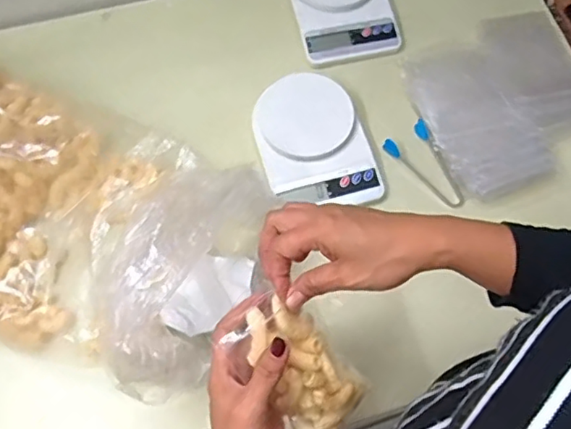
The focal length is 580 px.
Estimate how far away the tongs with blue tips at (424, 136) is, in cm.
70.1
